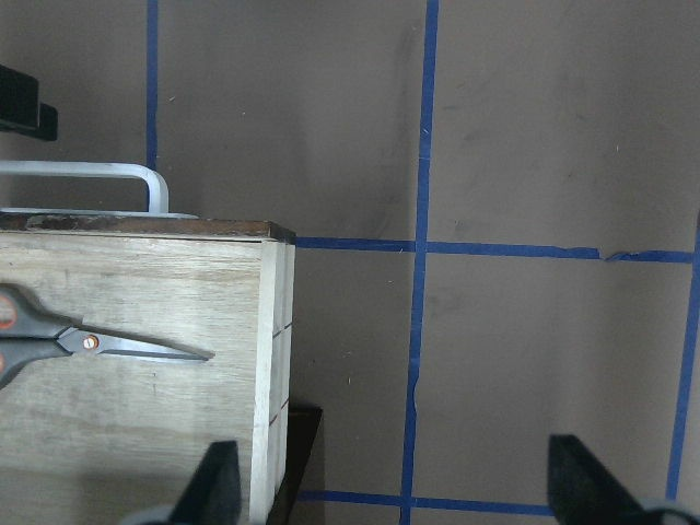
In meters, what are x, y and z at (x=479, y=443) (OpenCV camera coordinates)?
(0.116, 0.163, 0.461)

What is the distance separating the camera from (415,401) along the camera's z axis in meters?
0.461

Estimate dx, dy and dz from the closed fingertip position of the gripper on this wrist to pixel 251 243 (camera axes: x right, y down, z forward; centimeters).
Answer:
(-7.3, -7.1, 14.7)

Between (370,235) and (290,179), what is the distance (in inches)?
3.36

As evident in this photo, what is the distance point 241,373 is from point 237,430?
0.039 metres

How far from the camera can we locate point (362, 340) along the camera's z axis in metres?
0.458

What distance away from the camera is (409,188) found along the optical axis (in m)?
0.440

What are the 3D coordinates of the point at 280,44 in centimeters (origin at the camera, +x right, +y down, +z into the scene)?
(-6.0, -18.8, 43.3)

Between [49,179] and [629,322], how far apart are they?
1.745 ft

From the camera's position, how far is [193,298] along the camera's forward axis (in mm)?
343

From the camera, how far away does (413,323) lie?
0.453 metres

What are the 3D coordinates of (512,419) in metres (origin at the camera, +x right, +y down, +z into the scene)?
(0.145, 0.140, 0.457)

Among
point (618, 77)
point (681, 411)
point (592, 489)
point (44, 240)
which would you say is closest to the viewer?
point (592, 489)

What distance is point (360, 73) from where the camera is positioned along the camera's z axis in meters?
0.432

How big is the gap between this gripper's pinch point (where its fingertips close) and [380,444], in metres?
0.325

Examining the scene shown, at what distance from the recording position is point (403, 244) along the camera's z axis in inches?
17.56

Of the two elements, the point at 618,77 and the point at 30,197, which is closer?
the point at 618,77

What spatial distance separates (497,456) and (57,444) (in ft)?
1.172

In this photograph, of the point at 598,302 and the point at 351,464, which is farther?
the point at 351,464

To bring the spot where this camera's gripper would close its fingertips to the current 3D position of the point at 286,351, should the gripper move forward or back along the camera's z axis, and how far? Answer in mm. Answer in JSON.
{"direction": "forward", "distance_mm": 177}

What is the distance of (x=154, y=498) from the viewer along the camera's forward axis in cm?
34.6

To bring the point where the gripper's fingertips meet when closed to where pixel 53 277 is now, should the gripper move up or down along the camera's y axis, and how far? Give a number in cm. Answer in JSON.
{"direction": "up", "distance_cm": 4.9}

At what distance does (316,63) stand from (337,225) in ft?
0.456

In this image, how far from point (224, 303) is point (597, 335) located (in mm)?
320

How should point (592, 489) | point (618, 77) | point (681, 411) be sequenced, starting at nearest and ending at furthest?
point (592, 489), point (618, 77), point (681, 411)

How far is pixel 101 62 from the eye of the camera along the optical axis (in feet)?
1.458
